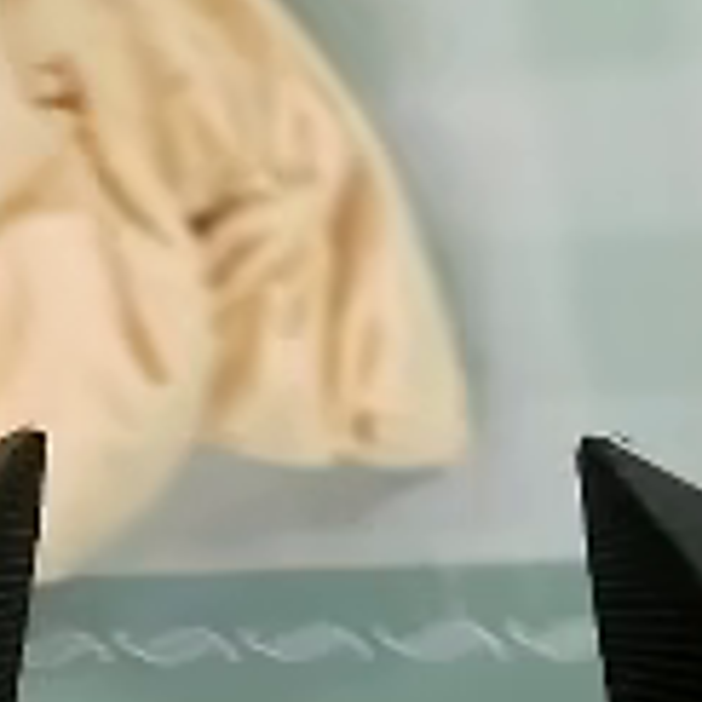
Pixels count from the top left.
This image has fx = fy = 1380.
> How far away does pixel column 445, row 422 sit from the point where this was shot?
About 35.1 centimetres
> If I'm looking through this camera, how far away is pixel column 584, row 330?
About 34.9 centimetres
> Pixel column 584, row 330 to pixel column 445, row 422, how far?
About 4.2 centimetres
